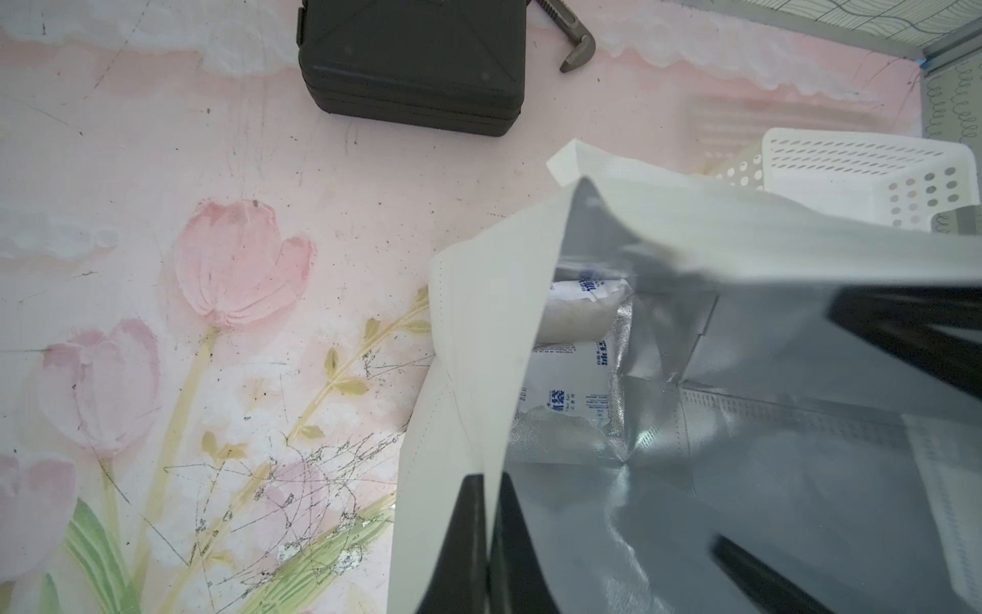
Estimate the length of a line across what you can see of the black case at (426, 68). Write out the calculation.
Actual size ≈ 18.2 cm
Opposite edges: (300, 68), (523, 68)
Apparent size = 523 - 300 = 223 px
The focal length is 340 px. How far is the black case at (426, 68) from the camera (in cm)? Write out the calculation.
Depth = focal length · actual size / apparent size = 340 · 18.2 / 223 = 27.7 cm
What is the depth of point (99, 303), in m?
0.283
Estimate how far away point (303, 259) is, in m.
0.317
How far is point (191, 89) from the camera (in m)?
0.306
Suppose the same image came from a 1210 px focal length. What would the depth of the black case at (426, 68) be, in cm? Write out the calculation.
Depth = focal length · actual size / apparent size = 1210 · 18.2 / 223 = 98.8 cm
